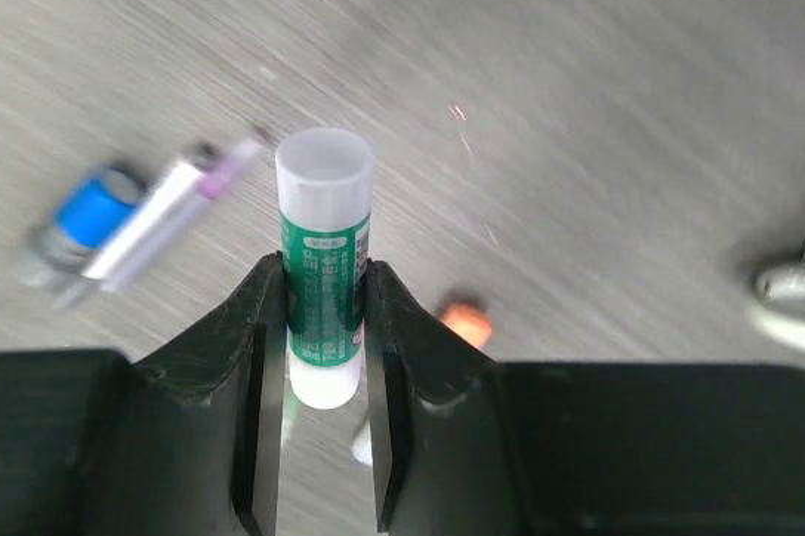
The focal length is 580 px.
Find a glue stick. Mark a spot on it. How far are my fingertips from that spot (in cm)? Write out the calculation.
Where the fingertips would meet: at (328, 272), depth ≈ 14.9 cm
Glue stick: at (326, 165), depth ≈ 11.2 cm
Ahead = object depth − fingertip depth = 11.2 − 14.9 = -3.7 cm
Right of the fingertips ≈ 0.0 cm
Down from the fingertips ≈ -2.5 cm
Straight-line distance = √(ahead² + right² + down²) = √((-3.7)² + 0.0² + (-2.5)²) = 4.5 cm
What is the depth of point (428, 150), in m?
0.270
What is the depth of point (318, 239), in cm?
11.8
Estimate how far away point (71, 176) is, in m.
0.285
